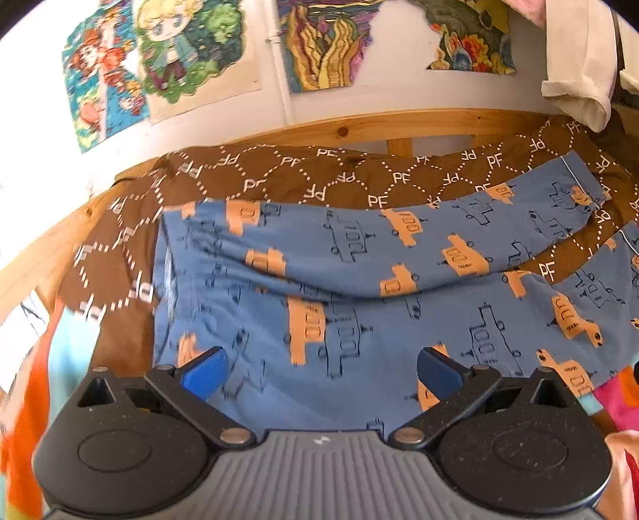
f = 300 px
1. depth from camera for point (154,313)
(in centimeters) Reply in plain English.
The estimated depth of point (154,313) from the camera is 25.7 cm.
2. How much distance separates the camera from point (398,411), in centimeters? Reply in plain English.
Point (398,411) appears at a camera distance of 23.5 cm.
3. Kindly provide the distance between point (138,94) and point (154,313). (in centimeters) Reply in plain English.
Between point (138,94) and point (154,313), the distance is 55.5 cm.
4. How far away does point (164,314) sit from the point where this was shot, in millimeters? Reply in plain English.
Point (164,314) appears at a camera distance of 256 mm.
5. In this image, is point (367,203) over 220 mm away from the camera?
yes
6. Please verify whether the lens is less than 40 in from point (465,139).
yes
